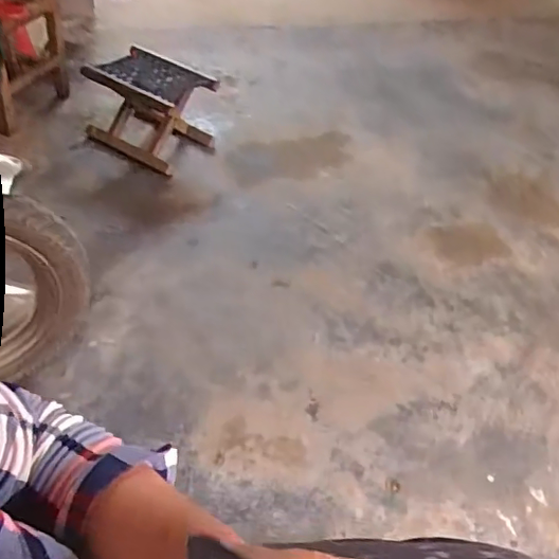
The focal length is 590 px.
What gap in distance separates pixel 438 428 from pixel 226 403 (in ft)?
1.27

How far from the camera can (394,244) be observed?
1410 millimetres

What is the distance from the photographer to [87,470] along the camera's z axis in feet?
1.28

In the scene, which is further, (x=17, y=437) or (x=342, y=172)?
(x=342, y=172)

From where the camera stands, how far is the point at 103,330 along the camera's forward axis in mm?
1151

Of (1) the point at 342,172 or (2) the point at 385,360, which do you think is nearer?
(2) the point at 385,360

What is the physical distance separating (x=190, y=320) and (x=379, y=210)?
71.2 centimetres

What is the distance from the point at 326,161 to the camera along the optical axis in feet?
5.57

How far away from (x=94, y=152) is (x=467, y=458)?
1.21m

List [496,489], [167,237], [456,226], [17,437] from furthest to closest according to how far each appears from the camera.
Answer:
1. [456,226]
2. [167,237]
3. [496,489]
4. [17,437]

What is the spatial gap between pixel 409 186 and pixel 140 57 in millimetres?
841

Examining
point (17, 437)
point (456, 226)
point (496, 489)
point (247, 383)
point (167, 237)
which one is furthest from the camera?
point (456, 226)

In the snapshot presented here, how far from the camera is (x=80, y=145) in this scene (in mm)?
1624

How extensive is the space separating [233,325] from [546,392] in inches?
25.19

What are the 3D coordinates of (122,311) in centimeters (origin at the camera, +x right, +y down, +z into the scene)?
(-31.5, 6.5, 118.9)

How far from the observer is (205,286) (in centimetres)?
124.3

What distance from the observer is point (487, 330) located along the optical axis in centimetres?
129.0

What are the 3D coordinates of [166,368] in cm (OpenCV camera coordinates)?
(-21.1, 16.8, 111.2)

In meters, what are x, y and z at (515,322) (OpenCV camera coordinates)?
(0.513, 0.093, 1.292)

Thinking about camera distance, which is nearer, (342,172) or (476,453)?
(476,453)

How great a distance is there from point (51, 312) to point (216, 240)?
0.49 meters

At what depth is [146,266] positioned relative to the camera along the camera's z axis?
127.5 centimetres

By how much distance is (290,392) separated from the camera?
1.11 m
